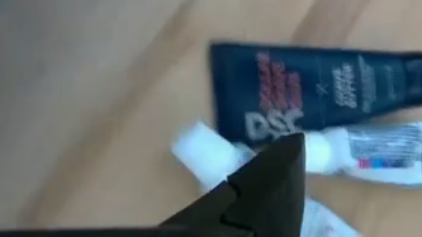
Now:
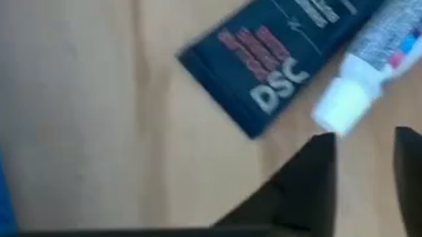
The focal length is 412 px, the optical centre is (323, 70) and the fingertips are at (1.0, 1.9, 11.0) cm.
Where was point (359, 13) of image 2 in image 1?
[367, 112]
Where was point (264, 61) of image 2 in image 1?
[277, 97]
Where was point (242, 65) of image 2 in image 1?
[257, 87]
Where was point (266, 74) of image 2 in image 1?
[271, 108]
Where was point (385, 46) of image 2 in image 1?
[364, 149]
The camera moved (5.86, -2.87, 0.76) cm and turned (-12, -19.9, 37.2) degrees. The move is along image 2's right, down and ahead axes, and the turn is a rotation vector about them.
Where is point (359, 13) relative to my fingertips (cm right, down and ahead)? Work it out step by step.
Match in image 1: (367, 112)
Lens distortion: small
Without the rotation = (367, 112) rotated by (12, 19.9, -37.2) degrees = (505, -58)
Shift in x = 505 - 359 = 146 px
Pixels from centre = 505 - 323 = 182 px
Depth = (focal length * move right - pixels from centre * move ahead) / shift = (412 * 5.86 - 182 * 0.76) / 146 = (2414.32 - 138.32) / 146 = 2276 / 146 = 15.6 cm
Right of the camera = (x - centre x) * depth / focal length = (359 - 323) * 15.6 / 412 = 1.4 cm
Down from the camera = (y - centre y) * depth / focal length = (13 - 70) * 15.6 / 412 = -2.2 cm
From the fingertips = (right, down, depth) - fingertips = (1.4, -2.2, 15.6) - (1.0, 1.9, 11.0) = (0.4, -4.1, 4.6) cm
Between the fingers? no
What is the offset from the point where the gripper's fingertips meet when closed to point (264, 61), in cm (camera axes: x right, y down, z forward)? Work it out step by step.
Match in image 1: (277, 97)
Lens distortion: small
Without the rotation = (277, 97) rotated by (12, 19.9, -37.2) degrees = (411, -8)
Shift in x = 411 - 264 = 147 px
Pixels from centre = 411 - 323 = 88 px
Depth = (focal length * move right - pixels from centre * move ahead) / shift = (412 * 5.86 - 88 * 0.76) / 147 = (2414.32 - 66.88) / 147 = 2347.44 / 147 = 16.0 cm
Right of the camera = (x - centre x) * depth / focal length = (264 - 323) * 16.0 / 412 = -2.3 cm
Down from the camera = (y - centre y) * depth / focal length = (61 - 70) * 16.0 / 412 = -0.3 cm
From the fingertips = (right, down, depth) - fingertips = (-2.3, -0.3, 16.0) - (1.0, 1.9, 11.0) = (-3.3, -2.2, 5.0) cm
Between the fingers? no
